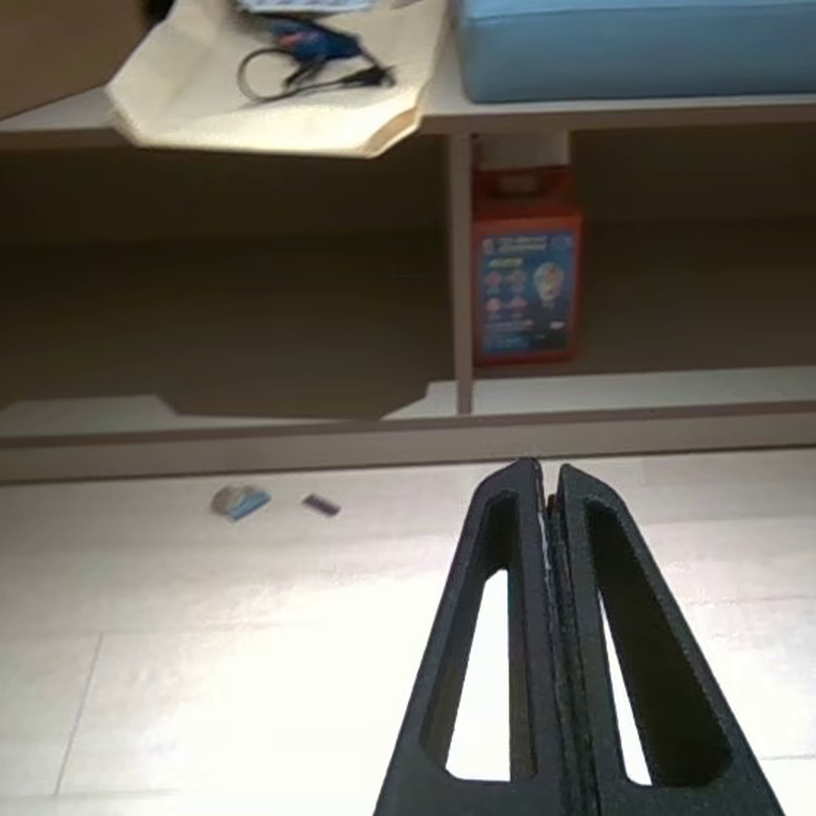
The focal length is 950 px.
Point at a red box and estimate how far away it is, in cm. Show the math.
Location: (527, 217)
Opposite edges: (527, 170), (527, 361)
Apparent span = 361 − 170 = 191 px
Physical span ≈ 23.1 cm
Depth = focal length × physical span ÷ apparent span = 950 × 23.1 ÷ 191 = 114.9 cm
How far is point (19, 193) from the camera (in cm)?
141.8
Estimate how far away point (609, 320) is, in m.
1.293
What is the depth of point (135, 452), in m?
1.146
